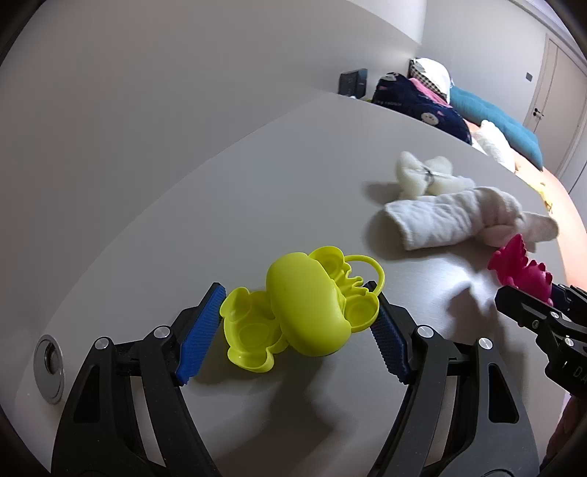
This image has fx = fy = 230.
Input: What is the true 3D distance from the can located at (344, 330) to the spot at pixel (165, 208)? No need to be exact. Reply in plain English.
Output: There isn't a can in this view.
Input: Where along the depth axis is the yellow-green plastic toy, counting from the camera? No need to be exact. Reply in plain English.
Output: Estimated at 3 inches.
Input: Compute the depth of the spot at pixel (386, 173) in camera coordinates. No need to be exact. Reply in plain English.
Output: Somewhere near 9 inches.
